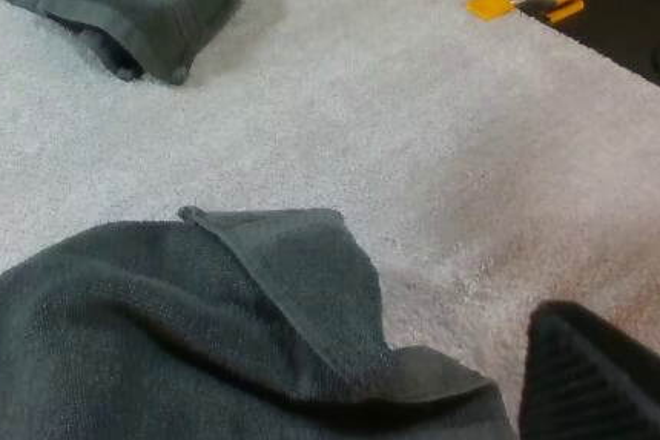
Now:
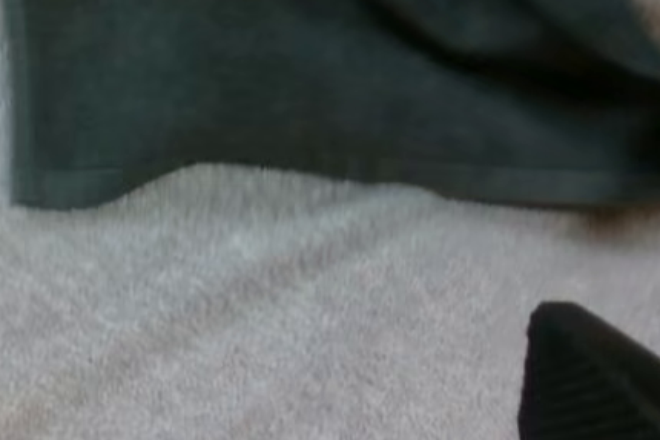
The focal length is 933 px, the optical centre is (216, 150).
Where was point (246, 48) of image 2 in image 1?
[188, 413]
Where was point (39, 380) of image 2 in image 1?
out of view
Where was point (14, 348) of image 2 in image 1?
out of view
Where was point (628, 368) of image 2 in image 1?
on the gripper
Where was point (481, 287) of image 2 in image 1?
out of view
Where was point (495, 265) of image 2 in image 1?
out of view
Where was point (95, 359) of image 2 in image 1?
out of view
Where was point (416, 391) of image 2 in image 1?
out of view
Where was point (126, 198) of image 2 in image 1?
out of view
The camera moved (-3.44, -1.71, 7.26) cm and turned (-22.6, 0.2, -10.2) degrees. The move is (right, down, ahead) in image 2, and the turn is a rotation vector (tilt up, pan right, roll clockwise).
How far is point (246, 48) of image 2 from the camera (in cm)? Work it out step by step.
Same point in image 1: (188, 413)
Lens distortion: small
With the camera's turn undone = (188, 413) rotated by (22.6, -0.2, 10.2) degrees = (173, 31)
Parallax in x = 173 − 246 = -73 px
Pixels from centre = 173 − 216 = -43 px
Depth = (focal length × move right − pixels from centre × move ahead) ÷ parallax = (933 × (-3.44) − (-43) × 7.26) ÷ (-73) = (-3209.52 − (-312.18)) ÷ (-73) = -2897.34 ÷ (-73) = 39.7 cm
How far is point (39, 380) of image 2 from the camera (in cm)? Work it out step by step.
Same point in image 1: out of view, so can't triangulate
Depth ≈ 32.7 cm
